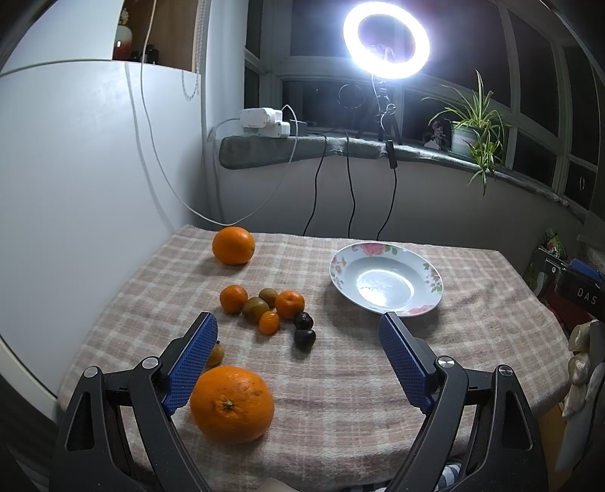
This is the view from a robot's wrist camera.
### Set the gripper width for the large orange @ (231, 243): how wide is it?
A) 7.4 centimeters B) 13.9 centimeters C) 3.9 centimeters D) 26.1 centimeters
A)

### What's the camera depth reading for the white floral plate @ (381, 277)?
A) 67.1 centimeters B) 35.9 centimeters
B)

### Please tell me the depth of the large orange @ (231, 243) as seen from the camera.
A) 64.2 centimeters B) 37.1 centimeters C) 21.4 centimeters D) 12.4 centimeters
B)

